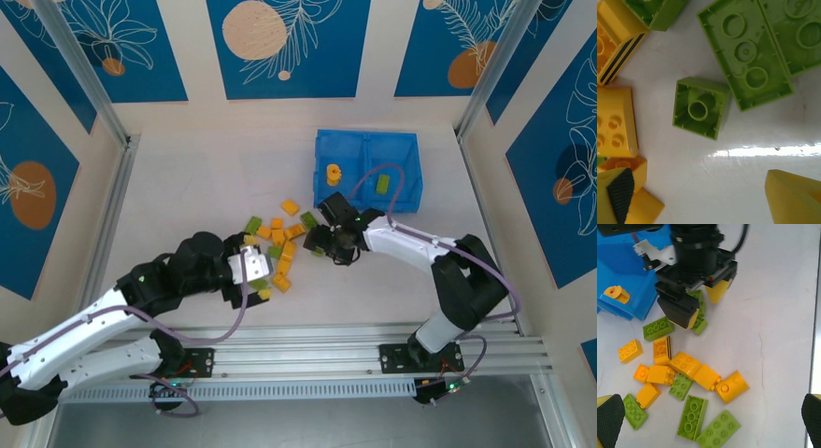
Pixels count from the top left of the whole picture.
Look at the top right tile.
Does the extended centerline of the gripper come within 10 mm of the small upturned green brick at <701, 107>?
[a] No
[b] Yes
[a] No

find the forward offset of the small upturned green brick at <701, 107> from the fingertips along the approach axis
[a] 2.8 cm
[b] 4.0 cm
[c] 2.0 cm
[b] 4.0 cm

